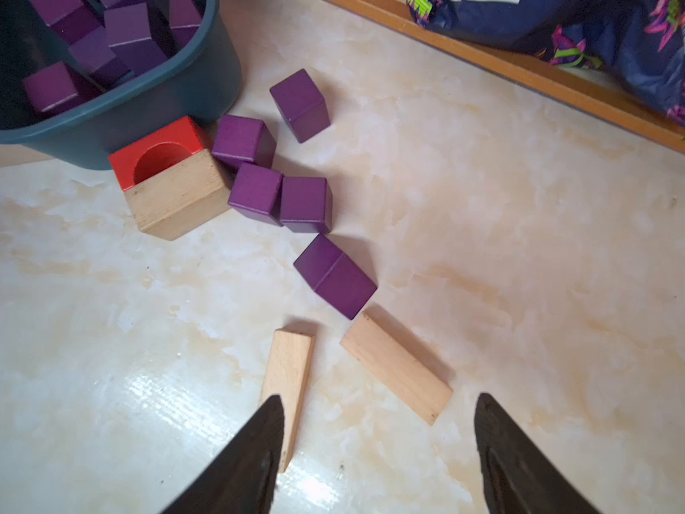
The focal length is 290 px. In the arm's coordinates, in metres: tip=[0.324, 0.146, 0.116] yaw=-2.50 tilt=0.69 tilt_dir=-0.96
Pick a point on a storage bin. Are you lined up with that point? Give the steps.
Storage bin: pixel (176, 93)
Where the gripper would land if it went straight down: (373, 367)
Offset right in the picture ≈ -0.126 m
Offset up in the picture ≈ 0.154 m
Picture right, in the arm's axes = (cos(yaw), sin(yaw)) = (cos(-2.50), sin(-2.50)) = (-0.801, -0.598)
Picture up, in the arm's axes = (-sin(yaw), cos(yaw)) = (0.598, -0.801)
Move = offset right * picture right + offset up * picture up = -0.126 * (-0.801, -0.598) + 0.154 * (0.598, -0.801) = (0.193, -0.048) m
New position = tip + move = (0.324, 0.146) + (0.193, -0.048) = (0.517, 0.098) m
Distance to move = sqrt(0.193^2 + (-0.048)^2) = 0.199 m
Lined up (within 0.02 m)? 0.199 >= 0.02, so no
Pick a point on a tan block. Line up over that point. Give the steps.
Tan block: pixel (397, 367)
Where the gripper would land if it went straight down: (373, 367)
Offset right in the picture ≈ 0.016 m
Offset up in the picture ≈ -0.001 m
Picture right, in the arm's axes = (cos(yaw), sin(yaw)) = (cos(-2.50), sin(-2.50)) = (-0.801, -0.598)
Picture up, in the arm's axes = (-sin(yaw), cos(yaw)) = (0.598, -0.801)
Move = offset right * picture right + offset up * picture up = 0.016 * (-0.801, -0.598) + (-0.001) * (0.598, -0.801) = (-0.013, -0.009) m
New position = tip + move = (0.324, 0.146) + (-0.013, -0.009) = (0.311, 0.137) m
Distance to move = sqrt((-0.013)^2 + (-0.009)^2) = 0.016 m
Already lined up (within 0.02 m)? 0.016 < 0.02, so yes
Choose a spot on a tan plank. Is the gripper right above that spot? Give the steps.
Tan plank: pixel (285, 378)
Where the gripper would land if it went straight down: (373, 367)
Offset right in the picture ≈ -0.055 m
Offset up in the picture ≈ -0.007 m
Picture right, in the arm's axes = (cos(yaw), sin(yaw)) = (cos(-2.50), sin(-2.50)) = (-0.801, -0.598)
Picture up, in the arm's axes = (-sin(yaw), cos(yaw)) = (0.598, -0.801)
Move = offset right * picture right + offset up * picture up = -0.055 * (-0.801, -0.598) + (-0.007) * (0.598, -0.801) = (0.040, 0.038) m
New position = tip + move = (0.324, 0.146) + (0.040, 0.038) = (0.364, 0.184) m
Distance to move = sqrt(0.040^2 + 0.038^2) = 0.055 m
Lined up (within 0.02 m)? 0.055 >= 0.02, so no
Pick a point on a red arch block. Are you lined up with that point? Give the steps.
Red arch block: pixel (159, 151)
Where the gripper would land if it went straight down: (373, 367)
Offset right in the picture ≈ -0.150 m
Offset up in the picture ≈ 0.131 m
Picture right, in the arm's axes = (cos(yaw), sin(yaw)) = (cos(-2.50), sin(-2.50)) = (-0.801, -0.598)
Picture up, in the arm's axes = (-sin(yaw), cos(yaw)) = (0.598, -0.801)
Move = offset right * picture right + offset up * picture up = -0.150 * (-0.801, -0.598) + 0.131 * (0.598, -0.801) = (0.198, -0.015) m
New position = tip + move = (0.324, 0.146) + (0.198, -0.015) = (0.522, 0.131) m
Distance to move = sqrt(0.198^2 + (-0.015)^2) = 0.199 m
Lined up (within 0.02 m)? 0.199 >= 0.02, so no
